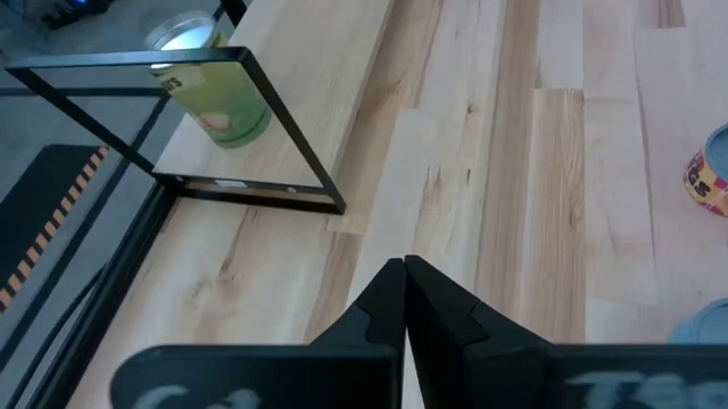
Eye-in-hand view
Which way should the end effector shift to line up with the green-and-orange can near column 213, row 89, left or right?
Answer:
left
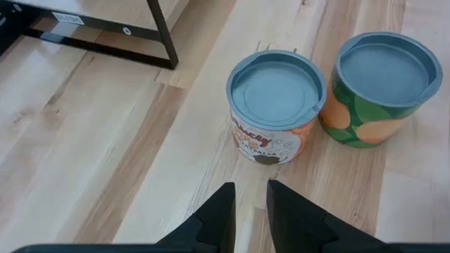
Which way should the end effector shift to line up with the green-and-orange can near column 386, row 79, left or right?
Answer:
right
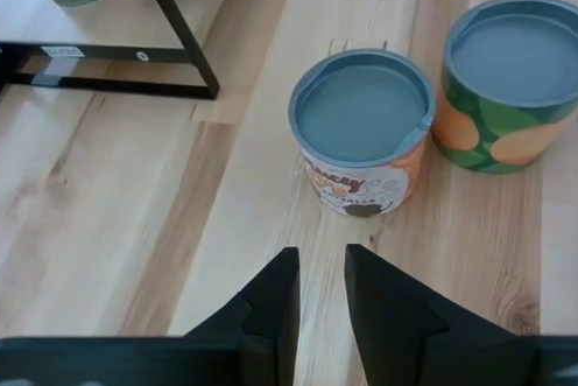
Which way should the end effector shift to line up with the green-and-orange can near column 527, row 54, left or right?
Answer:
right
